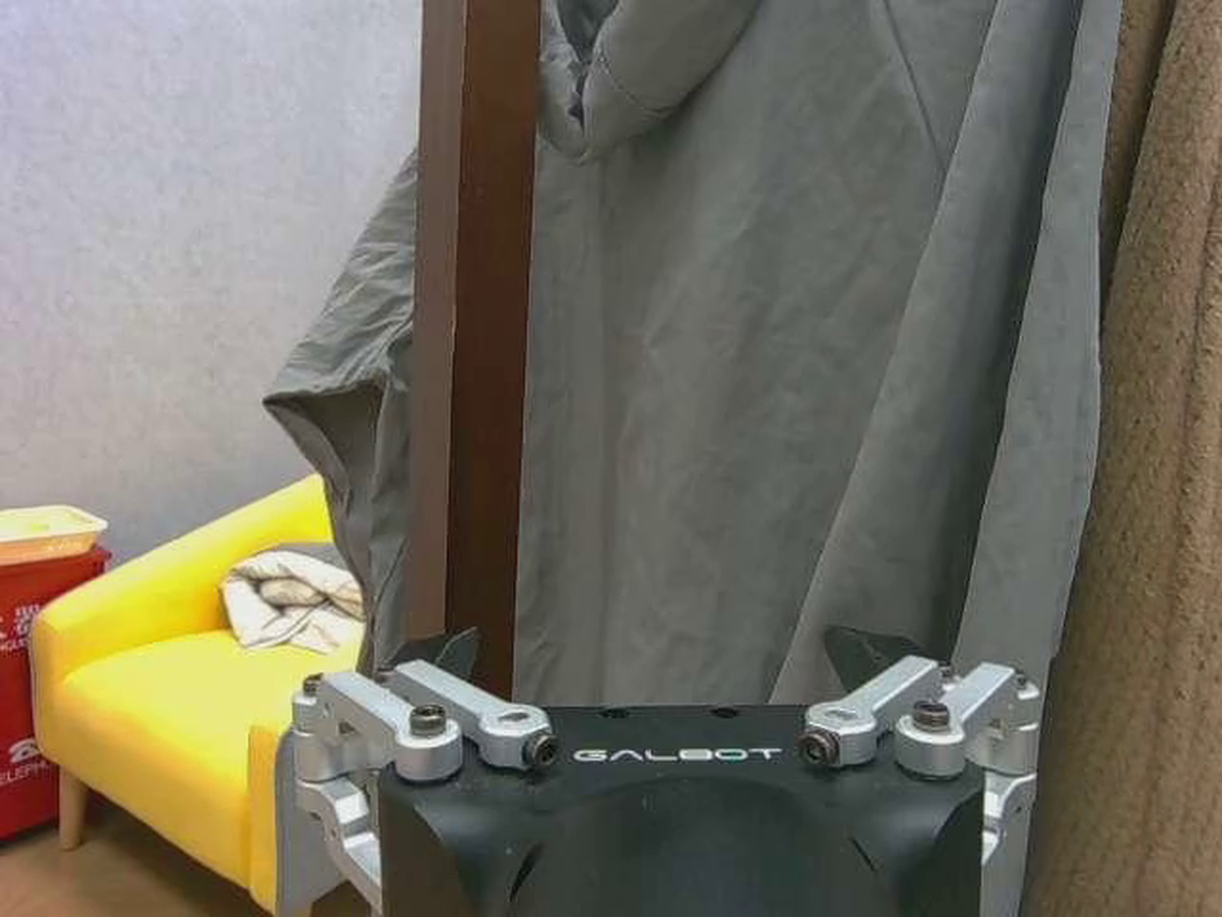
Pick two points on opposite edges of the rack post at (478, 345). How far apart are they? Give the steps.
Actual size ≈ 4.5 cm
Edges: (417, 343), (525, 347)
Apparent size = √((525 - 417)² + (347 - 343)²) = 108 px
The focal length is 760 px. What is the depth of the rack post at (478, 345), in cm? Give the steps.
Distance = focal length × actual size / apparent size = 760 × 4.5 / 108 = 31.7 cm
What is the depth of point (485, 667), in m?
0.33
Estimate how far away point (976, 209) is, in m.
0.19
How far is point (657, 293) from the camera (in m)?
0.29
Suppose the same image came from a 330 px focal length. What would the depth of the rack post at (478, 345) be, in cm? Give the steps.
Distance = focal length × actual size / apparent size = 330 × 4.5 / 108 = 13.8 cm
